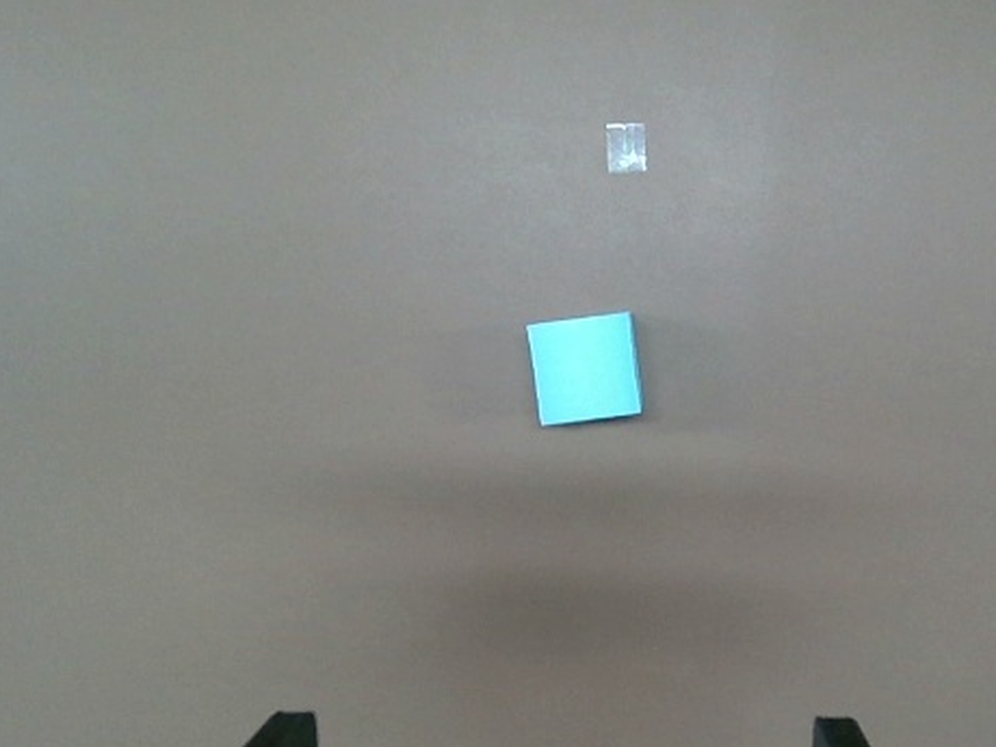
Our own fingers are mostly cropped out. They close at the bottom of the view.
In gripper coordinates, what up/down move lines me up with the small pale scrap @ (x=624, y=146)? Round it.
Up 8 inches
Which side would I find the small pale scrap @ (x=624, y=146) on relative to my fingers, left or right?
Right
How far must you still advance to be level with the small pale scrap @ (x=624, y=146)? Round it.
15 inches
